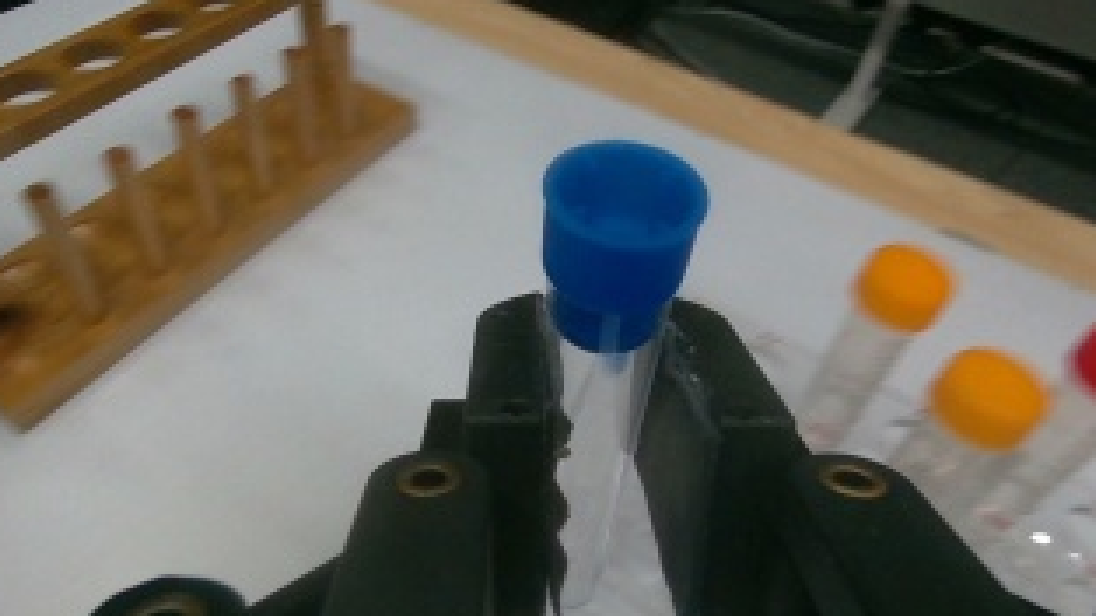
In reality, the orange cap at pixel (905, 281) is 1.9 cm wide.
